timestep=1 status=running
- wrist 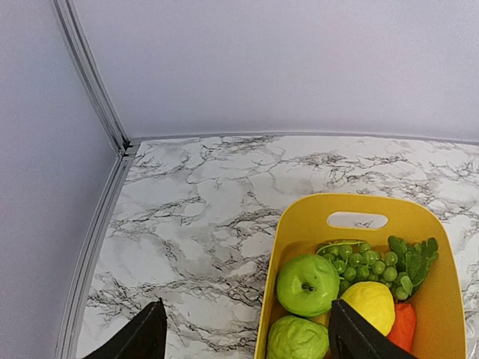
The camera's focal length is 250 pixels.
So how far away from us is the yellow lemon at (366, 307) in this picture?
22.9 cm

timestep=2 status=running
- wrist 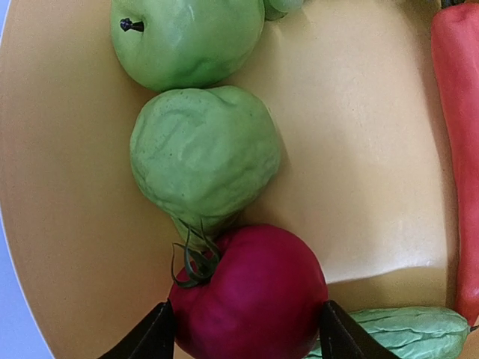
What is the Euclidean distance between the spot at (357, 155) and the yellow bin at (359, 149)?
0.3 cm

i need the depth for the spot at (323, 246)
13.4 cm

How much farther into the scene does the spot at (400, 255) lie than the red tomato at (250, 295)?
3.9 cm

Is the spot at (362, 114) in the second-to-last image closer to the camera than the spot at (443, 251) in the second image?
Nope

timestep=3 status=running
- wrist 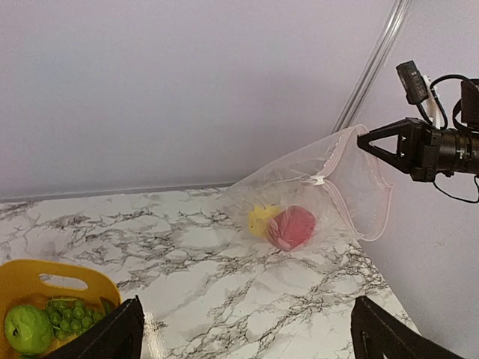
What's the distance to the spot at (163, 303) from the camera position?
39.6 cm

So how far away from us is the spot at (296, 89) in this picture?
59.1 cm

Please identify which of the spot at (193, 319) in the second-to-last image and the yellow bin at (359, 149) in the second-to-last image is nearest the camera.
The spot at (193, 319) in the second-to-last image

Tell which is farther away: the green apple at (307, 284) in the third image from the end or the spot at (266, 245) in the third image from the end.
The spot at (266, 245) in the third image from the end

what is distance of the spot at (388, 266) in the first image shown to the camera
28.2 cm

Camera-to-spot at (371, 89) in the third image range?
64.6 cm

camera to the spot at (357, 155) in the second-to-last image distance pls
12.2 cm

